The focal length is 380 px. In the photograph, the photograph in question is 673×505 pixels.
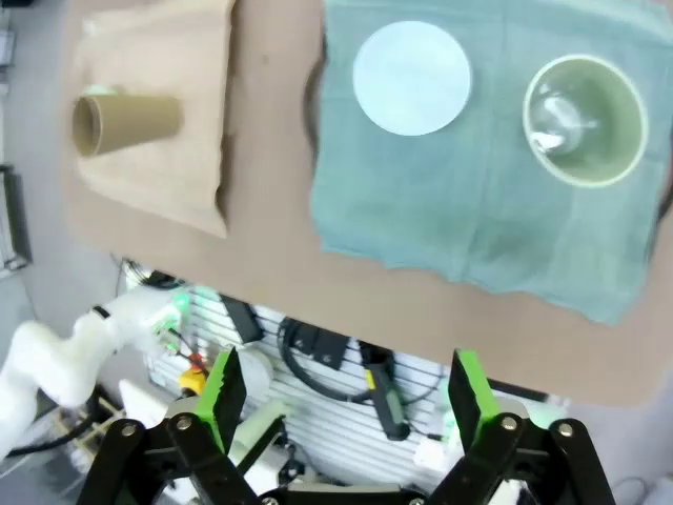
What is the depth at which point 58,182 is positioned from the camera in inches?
85.95

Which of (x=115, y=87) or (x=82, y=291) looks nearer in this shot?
(x=115, y=87)

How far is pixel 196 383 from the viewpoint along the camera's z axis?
2.716 feet

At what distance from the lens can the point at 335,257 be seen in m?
0.488

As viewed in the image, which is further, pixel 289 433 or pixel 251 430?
pixel 289 433

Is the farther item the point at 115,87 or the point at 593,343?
the point at 115,87

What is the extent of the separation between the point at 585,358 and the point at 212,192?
0.543 meters

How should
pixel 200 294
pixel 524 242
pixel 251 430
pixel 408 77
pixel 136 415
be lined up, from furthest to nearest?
pixel 136 415 > pixel 200 294 > pixel 251 430 > pixel 524 242 > pixel 408 77

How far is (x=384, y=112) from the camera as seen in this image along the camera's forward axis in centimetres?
34.8

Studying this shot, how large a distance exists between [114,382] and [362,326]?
10.059 ft

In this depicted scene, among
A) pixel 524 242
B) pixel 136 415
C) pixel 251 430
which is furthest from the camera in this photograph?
pixel 136 415

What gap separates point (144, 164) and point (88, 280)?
7.706ft

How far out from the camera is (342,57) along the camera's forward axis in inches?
14.90

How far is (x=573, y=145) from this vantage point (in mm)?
323

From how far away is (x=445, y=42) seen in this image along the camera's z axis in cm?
30.3

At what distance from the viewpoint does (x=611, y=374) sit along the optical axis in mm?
385

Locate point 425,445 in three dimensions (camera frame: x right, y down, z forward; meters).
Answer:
(0.166, 0.363, 0.679)

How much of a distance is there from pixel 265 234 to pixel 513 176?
0.328 m

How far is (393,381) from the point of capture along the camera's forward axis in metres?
0.689

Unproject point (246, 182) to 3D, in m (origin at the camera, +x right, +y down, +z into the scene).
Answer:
(-0.129, -0.107, 0.503)

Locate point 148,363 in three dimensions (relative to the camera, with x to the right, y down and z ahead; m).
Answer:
(-0.579, 0.308, 1.021)

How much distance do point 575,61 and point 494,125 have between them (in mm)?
165

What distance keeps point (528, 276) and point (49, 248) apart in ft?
11.100
